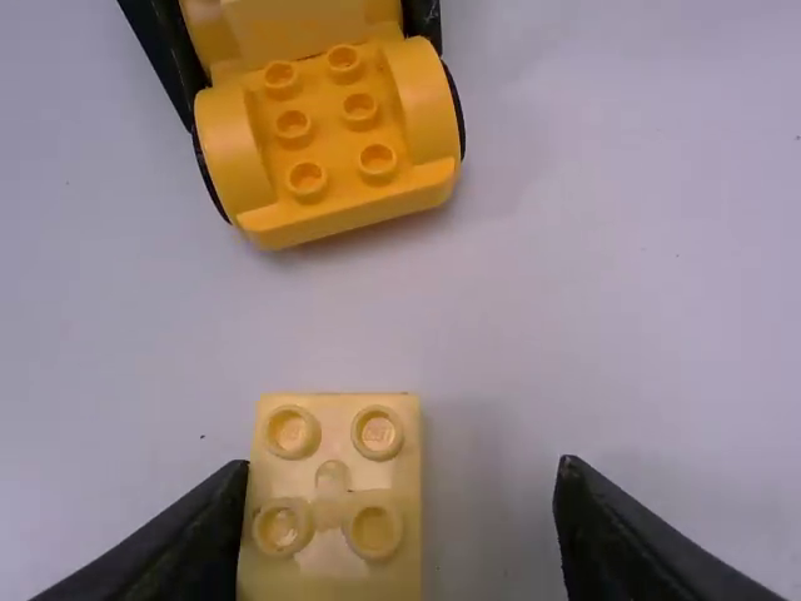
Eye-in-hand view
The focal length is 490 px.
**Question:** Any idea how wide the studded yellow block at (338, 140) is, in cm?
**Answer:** 6 centimetres.

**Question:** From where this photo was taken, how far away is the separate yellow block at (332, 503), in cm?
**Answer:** 9 centimetres.

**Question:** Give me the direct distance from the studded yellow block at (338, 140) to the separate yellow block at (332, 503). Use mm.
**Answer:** 79 millimetres.

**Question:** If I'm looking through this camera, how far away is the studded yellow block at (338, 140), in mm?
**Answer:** 114 millimetres.

